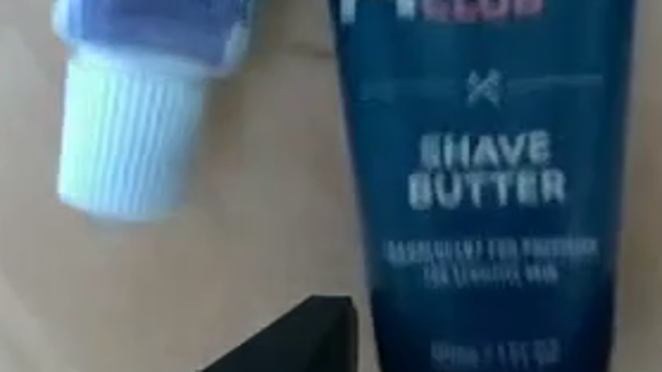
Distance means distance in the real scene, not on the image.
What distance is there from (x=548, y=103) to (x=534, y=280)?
21 millimetres

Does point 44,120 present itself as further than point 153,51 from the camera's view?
Yes

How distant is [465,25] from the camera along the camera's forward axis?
0.087 metres

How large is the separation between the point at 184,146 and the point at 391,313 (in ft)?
0.111

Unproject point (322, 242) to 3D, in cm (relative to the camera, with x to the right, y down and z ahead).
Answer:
(-0.1, 0.8, 11.5)

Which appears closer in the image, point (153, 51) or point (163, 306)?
point (153, 51)

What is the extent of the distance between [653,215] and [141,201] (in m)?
0.070

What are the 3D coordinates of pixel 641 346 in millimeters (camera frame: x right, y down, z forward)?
(46, 24, 109)

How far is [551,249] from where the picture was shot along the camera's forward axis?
88 millimetres

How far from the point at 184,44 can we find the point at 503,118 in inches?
1.53

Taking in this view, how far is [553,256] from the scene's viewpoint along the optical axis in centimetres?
8.8

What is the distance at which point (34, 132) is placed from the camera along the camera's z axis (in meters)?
0.119

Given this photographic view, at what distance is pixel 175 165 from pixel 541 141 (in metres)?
0.046

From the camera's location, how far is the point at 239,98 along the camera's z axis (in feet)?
0.372

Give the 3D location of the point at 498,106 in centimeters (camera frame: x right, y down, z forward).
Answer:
(1.9, -0.9, 8.7)

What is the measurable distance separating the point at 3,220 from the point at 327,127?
0.167 ft

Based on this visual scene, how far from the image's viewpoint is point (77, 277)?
12.2 centimetres

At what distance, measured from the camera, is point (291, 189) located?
0.114 meters

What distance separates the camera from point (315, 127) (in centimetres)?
11.2

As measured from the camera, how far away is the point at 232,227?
117 mm
